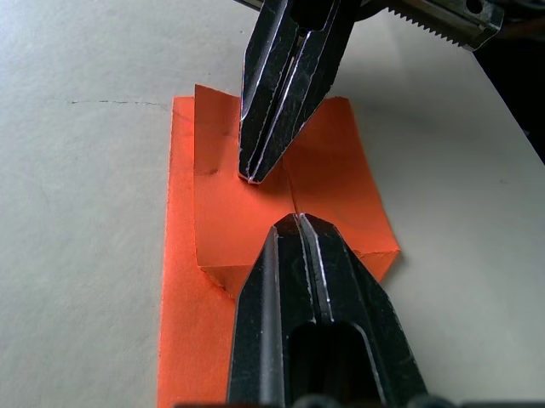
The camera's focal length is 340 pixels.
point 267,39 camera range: 107 mm
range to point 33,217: 98 mm
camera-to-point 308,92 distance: 104 mm
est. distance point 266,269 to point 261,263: 5 mm
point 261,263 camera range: 76 mm
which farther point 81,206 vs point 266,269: point 81,206
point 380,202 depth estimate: 119 mm
